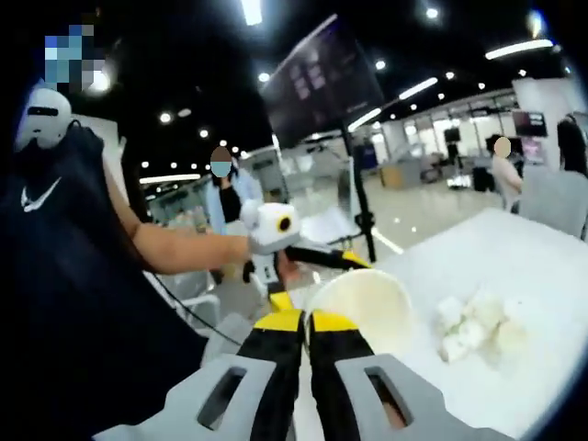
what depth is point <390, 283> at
Depth: 11.1 centimetres.
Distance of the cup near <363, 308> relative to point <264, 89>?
roughly 97.2 centimetres
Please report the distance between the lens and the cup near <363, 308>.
It's 10.6 centimetres away.
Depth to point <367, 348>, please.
Estimated at 6.5 centimetres.
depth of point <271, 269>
The depth is 26.1 centimetres.
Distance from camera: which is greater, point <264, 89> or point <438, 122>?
Point <438, 122> is the more distant one.
